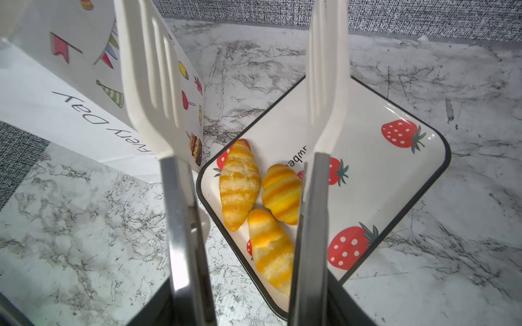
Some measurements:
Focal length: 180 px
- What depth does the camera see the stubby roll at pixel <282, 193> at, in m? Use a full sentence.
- The stubby roll at pixel <282, 193> has a depth from the camera of 0.261 meters.
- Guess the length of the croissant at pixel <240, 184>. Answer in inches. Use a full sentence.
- The maximum extent of the croissant at pixel <240, 184> is roughly 5.5 inches.
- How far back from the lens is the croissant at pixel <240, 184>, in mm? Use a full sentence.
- In camera coordinates, the croissant at pixel <240, 184> has a depth of 281 millimeters.
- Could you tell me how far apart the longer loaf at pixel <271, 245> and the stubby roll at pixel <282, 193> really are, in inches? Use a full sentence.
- The Euclidean distance from the longer loaf at pixel <271, 245> to the stubby roll at pixel <282, 193> measures 2.7 inches.
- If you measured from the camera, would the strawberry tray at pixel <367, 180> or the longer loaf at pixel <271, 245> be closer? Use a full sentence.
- When the strawberry tray at pixel <367, 180> and the longer loaf at pixel <271, 245> are compared by distance to the camera, the closer is the longer loaf.
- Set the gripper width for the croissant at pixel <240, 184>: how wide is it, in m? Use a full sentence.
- The real-world width of the croissant at pixel <240, 184> is close to 0.066 meters.
